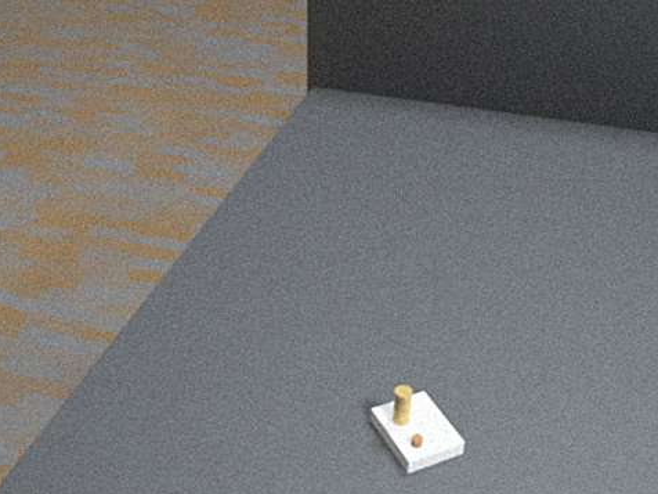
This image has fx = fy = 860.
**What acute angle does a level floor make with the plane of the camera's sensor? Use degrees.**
56°

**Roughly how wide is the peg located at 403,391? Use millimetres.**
17 mm

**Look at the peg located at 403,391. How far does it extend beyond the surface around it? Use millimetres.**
39 mm

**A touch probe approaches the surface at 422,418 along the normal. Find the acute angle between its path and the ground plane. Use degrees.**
90°

